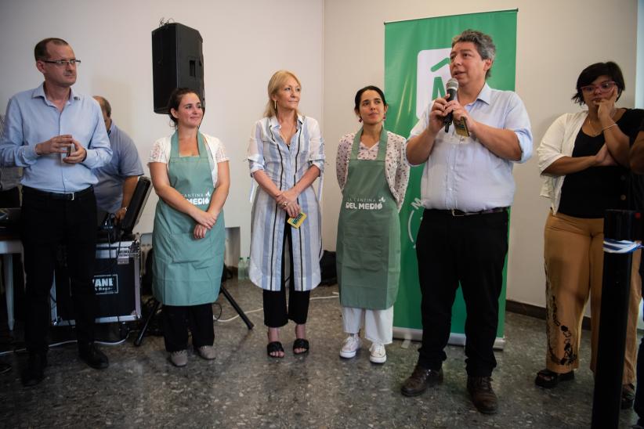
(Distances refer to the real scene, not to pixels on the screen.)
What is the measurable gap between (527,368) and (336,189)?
2.79 metres

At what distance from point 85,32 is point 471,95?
10.4 ft

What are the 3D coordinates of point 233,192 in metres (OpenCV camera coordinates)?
(-0.88, -0.21, 4.51)

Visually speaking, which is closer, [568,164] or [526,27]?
[568,164]

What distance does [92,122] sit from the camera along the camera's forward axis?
2459mm

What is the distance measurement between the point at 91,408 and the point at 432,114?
200cm

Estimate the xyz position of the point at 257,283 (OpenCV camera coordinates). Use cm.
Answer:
(-36, 39, 254)

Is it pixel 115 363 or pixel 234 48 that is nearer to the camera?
pixel 115 363

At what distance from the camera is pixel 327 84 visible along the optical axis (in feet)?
16.0

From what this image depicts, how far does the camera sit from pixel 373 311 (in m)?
2.57

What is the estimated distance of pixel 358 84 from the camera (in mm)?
4594

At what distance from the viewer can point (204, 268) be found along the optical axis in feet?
8.16

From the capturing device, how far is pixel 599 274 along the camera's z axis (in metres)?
2.09

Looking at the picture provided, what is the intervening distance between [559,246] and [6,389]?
2.79 metres

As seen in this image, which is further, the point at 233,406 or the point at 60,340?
the point at 60,340

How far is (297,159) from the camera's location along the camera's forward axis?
256 centimetres

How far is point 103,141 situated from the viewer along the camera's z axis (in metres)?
2.49

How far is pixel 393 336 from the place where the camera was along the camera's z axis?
9.71 feet

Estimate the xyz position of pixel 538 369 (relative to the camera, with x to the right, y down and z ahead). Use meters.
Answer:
(1.20, 0.85, 2.50)

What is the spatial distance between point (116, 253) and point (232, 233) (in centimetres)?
192

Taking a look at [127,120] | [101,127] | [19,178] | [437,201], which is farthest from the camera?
[127,120]

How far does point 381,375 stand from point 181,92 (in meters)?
1.88

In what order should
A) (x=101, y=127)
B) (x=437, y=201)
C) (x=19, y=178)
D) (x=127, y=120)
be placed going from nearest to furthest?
(x=437, y=201)
(x=101, y=127)
(x=19, y=178)
(x=127, y=120)
